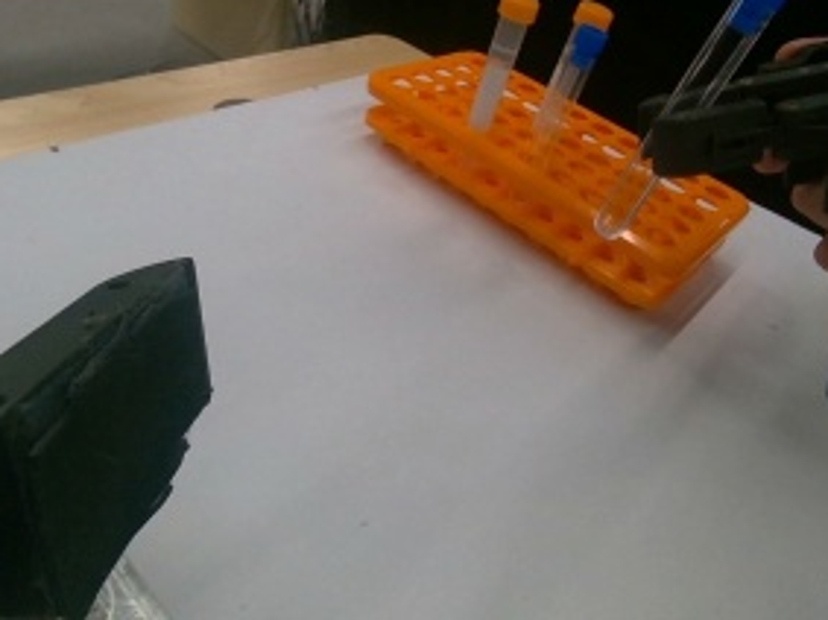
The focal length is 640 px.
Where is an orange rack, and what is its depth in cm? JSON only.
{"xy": [560, 182], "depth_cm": 37.2}
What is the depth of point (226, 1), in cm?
184.2
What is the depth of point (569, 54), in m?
0.381
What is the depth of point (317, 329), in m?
0.301
